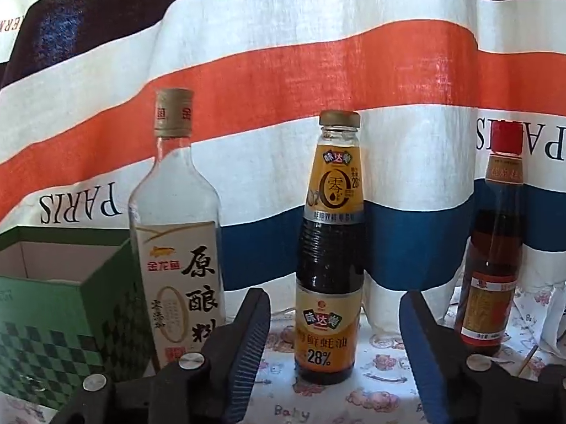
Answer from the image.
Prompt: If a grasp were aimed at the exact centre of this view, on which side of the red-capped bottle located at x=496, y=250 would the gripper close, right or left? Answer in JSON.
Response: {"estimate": "left"}

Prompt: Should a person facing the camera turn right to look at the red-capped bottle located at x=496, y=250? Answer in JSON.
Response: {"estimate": "no"}

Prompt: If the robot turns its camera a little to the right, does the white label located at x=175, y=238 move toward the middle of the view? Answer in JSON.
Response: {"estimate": "no"}

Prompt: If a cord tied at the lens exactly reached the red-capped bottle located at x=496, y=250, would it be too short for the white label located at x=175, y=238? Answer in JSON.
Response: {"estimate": "no"}

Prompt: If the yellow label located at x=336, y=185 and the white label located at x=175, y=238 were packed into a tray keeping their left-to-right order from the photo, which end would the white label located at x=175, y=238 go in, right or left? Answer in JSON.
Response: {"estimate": "left"}

